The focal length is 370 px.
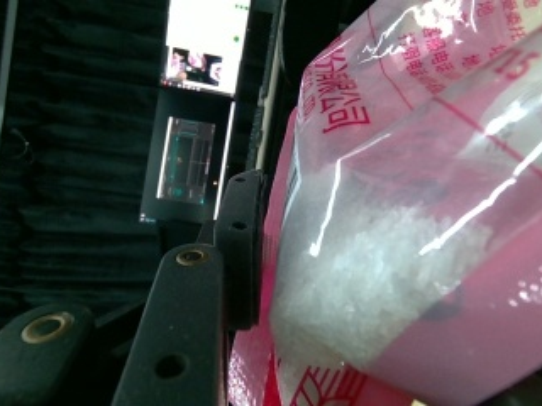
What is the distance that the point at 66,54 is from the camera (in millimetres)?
2079

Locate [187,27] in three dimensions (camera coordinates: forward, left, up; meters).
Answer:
(1.702, 0.385, 0.808)

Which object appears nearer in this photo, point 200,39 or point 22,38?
point 200,39

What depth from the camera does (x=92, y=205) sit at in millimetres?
2186

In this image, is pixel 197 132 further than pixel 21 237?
No

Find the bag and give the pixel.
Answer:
(447, 210)

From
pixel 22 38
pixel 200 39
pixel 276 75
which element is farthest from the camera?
pixel 22 38

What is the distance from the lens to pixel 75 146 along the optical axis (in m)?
2.14

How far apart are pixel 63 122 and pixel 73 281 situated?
36.94 inches

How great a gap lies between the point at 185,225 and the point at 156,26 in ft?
3.85

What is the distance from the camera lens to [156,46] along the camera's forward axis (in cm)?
210.8

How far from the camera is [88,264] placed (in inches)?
87.63

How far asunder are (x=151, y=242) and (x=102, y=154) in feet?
1.92

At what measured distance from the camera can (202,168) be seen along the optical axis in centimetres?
177.1

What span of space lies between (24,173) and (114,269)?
0.75 meters

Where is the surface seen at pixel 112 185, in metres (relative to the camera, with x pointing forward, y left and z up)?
(2.177, 0.924, 0.104)

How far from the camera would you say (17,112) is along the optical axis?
2.10 m

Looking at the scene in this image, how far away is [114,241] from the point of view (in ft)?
7.27
